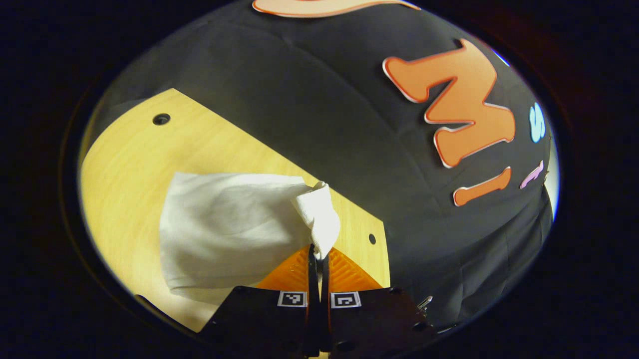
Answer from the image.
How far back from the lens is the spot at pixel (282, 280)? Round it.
Roughly 0.08 m.

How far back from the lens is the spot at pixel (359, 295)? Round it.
Roughly 0.06 m.

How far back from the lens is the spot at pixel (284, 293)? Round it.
Roughly 0.06 m.

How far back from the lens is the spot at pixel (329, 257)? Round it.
Roughly 0.12 m.

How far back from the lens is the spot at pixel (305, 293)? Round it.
Roughly 0.07 m.

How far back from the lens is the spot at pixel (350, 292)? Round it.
Roughly 0.07 m.

